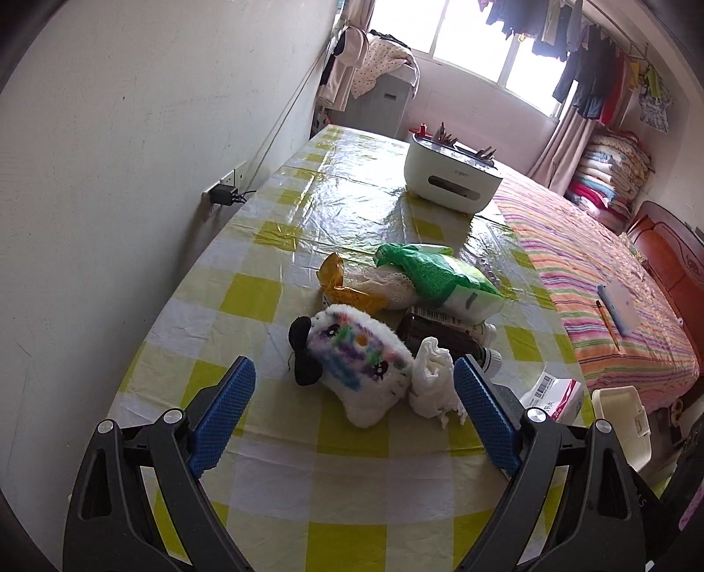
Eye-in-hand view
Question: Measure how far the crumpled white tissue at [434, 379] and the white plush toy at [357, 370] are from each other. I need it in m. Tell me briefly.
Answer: My estimate is 0.055 m.

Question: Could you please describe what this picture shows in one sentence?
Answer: A two-jawed gripper with blue pads is over a table in a bedroom, where a fluffy toy, packets and other small items lie in a cluster, with a bed and hanging clothes in the background.

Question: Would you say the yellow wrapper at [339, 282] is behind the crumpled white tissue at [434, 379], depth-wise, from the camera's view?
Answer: yes

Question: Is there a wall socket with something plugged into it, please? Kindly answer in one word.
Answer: Yes

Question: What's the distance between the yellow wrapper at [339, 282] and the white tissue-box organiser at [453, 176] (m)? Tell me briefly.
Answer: Best guess: 0.370 m.

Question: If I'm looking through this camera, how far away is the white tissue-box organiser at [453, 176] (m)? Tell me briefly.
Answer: Looks like 0.467 m.

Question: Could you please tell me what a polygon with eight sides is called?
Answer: An octagon

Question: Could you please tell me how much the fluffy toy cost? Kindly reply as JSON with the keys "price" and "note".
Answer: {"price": null, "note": "The photo doesn't show what the toy cost, so I can't tell."}

